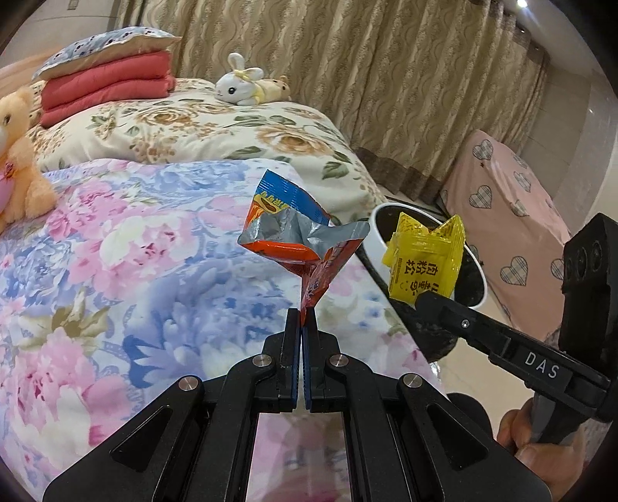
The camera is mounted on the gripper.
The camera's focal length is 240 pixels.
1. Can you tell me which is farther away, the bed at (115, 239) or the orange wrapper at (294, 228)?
The bed
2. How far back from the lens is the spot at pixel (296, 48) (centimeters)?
104 centimeters
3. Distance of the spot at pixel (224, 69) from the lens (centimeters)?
113 centimeters
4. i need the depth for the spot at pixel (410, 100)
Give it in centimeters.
127 centimeters
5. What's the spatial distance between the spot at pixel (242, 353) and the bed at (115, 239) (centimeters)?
19 centimeters
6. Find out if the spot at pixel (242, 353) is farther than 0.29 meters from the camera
No
